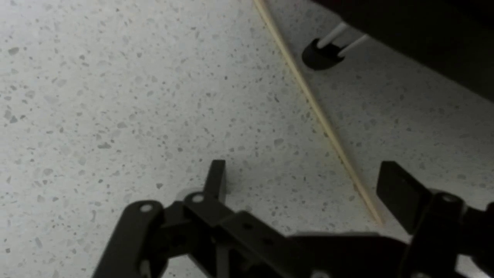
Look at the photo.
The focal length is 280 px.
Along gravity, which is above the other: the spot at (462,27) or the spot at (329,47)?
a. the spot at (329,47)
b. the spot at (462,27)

b

